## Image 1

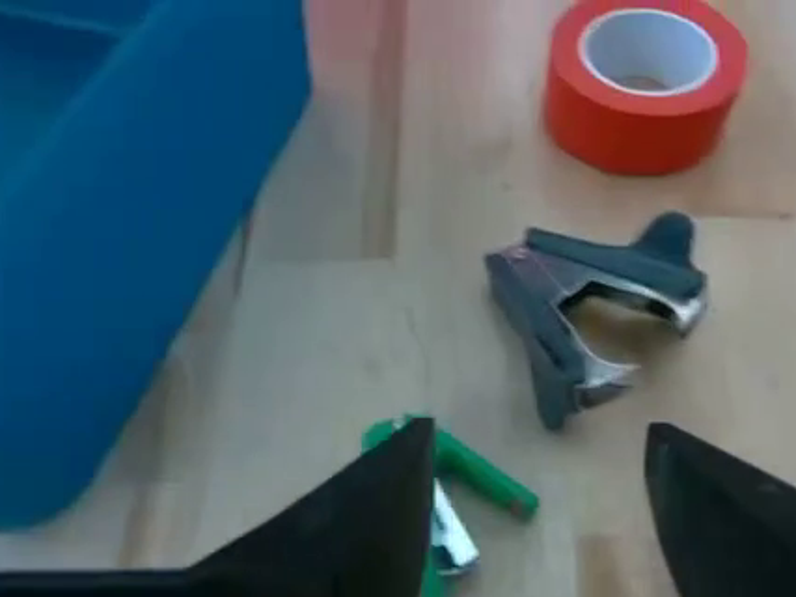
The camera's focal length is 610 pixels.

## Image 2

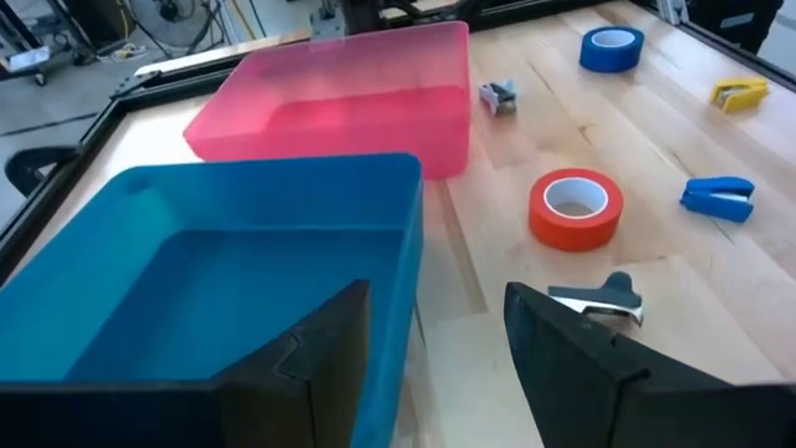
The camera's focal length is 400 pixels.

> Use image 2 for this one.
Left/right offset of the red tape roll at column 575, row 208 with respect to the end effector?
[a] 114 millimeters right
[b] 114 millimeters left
a
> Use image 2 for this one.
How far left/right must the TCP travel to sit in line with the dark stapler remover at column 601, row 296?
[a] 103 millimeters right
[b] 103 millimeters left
a
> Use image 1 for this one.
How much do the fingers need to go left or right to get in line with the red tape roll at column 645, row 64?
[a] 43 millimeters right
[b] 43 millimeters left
a
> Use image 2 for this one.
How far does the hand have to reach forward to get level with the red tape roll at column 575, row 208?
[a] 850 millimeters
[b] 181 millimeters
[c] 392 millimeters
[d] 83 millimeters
b
